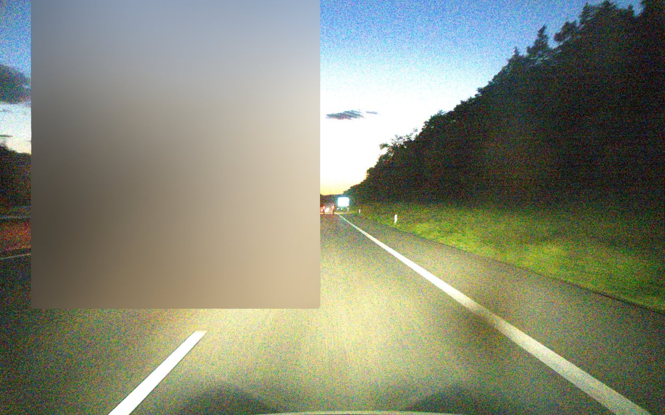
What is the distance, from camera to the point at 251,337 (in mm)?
6525

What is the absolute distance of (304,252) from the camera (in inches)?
738

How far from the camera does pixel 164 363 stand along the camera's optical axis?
5.32 m

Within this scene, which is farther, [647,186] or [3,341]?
[647,186]

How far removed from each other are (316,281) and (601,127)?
22684 millimetres

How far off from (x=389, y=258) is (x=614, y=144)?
11954 mm

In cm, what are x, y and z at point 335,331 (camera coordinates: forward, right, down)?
(691, -3, 150)

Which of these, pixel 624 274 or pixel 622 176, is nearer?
pixel 624 274

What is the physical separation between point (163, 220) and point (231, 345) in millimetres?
15597

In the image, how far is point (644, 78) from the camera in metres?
47.6

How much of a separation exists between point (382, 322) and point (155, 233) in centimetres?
1490

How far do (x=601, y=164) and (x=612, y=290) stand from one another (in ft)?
44.3

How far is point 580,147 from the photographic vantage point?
94.3ft

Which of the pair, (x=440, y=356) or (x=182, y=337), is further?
(x=182, y=337)

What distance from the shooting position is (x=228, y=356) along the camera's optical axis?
18.8 ft

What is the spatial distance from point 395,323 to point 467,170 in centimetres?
4750

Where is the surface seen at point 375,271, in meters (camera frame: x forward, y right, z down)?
(13.53, 0.92, 1.56)

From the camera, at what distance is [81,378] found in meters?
4.93

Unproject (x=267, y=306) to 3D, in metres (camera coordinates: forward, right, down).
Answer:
(8.57, -1.07, 1.49)

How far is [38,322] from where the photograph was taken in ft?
23.6

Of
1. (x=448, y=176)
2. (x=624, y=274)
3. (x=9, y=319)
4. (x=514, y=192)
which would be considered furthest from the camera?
(x=448, y=176)

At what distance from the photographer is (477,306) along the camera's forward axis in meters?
8.90

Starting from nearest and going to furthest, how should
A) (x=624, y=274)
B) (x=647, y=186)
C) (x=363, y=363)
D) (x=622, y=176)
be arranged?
(x=363, y=363) < (x=624, y=274) < (x=647, y=186) < (x=622, y=176)
